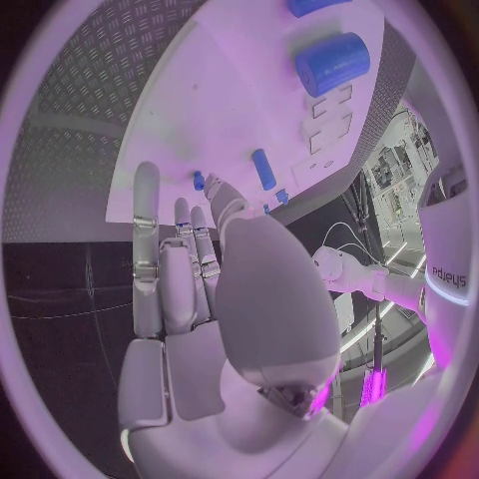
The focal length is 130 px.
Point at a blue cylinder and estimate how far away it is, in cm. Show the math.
Position in the image: (261, 164)
Edges: (256, 150), (271, 188)
Size in pixels = sqrt((271 - 256)^2 + (188 - 150)^2) = 41 px
Actual size: about 4.1 cm
Distance = focal length * actual size / size in pixels = 130 * 4.1 / 41 = 13.0 cm
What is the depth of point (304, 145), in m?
0.167
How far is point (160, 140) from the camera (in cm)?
9.7
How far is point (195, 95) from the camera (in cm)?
7.7
